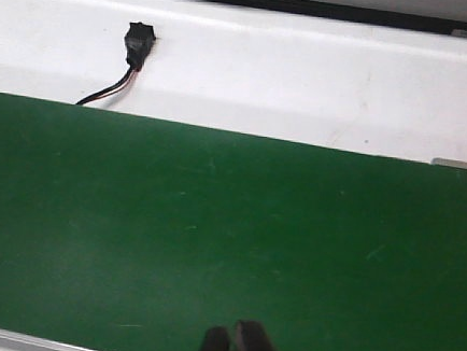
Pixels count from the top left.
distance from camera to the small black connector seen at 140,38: 44 cm
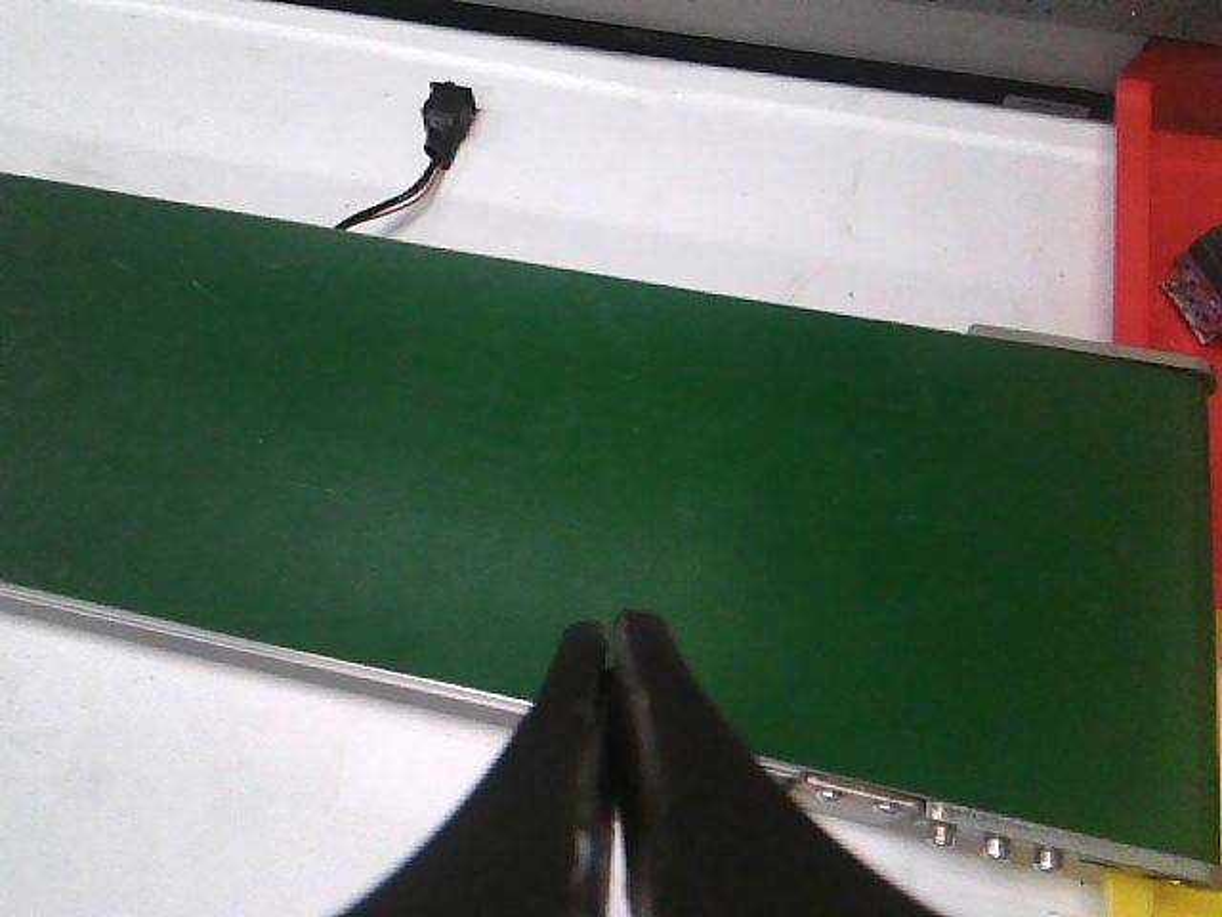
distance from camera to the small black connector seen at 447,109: 44 cm
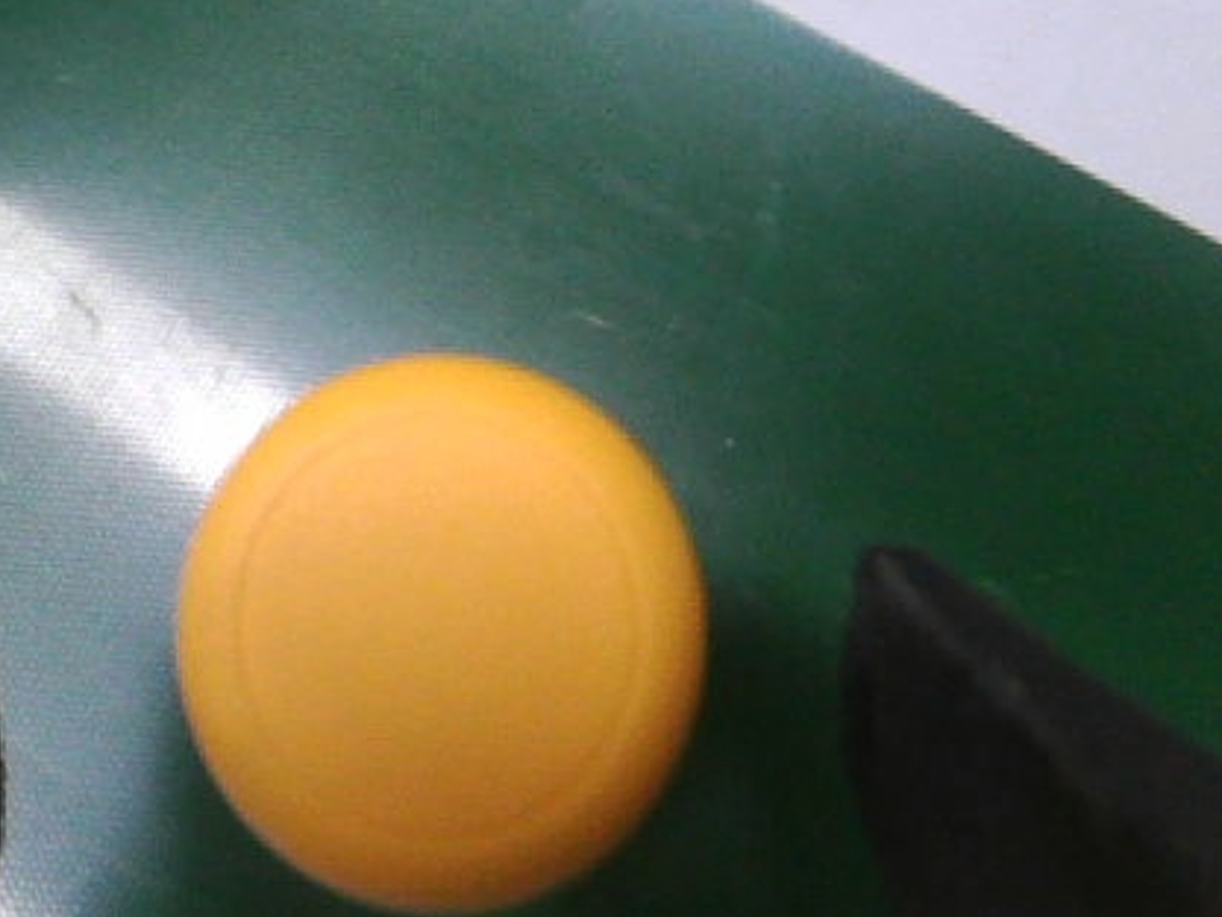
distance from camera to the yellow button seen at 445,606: 11 cm
